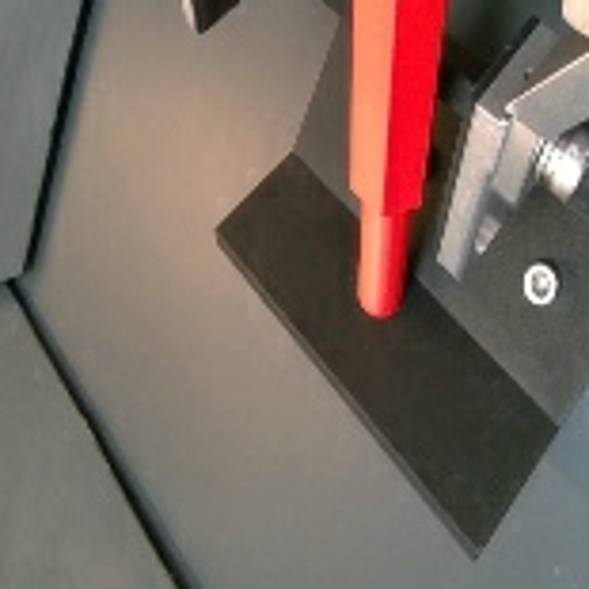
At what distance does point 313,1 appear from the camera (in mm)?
225

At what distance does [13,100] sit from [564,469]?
29.7 centimetres

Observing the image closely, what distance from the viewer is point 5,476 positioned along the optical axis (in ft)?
1.100

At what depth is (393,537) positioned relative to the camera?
232mm

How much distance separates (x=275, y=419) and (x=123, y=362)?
0.105 meters

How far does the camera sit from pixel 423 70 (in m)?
0.130

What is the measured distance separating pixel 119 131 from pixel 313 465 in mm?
162

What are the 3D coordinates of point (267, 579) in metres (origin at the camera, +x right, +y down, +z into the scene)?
(-0.012, 0.096, 0.275)

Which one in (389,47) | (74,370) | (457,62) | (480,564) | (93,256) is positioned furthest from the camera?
(74,370)

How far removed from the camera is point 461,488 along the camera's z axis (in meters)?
0.177

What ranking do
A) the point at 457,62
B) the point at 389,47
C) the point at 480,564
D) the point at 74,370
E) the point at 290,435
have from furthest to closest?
the point at 74,370 > the point at 290,435 > the point at 480,564 > the point at 457,62 > the point at 389,47

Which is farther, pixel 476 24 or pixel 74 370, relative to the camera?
pixel 74 370

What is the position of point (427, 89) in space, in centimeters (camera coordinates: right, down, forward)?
(3.1, -3.6, 13.5)

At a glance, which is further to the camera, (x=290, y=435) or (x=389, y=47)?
(x=290, y=435)

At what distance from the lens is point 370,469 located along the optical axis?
0.235 meters

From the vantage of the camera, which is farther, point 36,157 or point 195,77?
point 36,157

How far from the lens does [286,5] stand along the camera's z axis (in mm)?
233

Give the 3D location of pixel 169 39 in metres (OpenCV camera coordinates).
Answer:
(-0.059, -0.091, 0.275)

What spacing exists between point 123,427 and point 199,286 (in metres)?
0.089

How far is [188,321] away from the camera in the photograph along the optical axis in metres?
0.288

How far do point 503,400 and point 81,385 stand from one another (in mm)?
250

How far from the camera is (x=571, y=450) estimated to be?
189 mm

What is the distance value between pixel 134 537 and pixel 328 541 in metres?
0.117
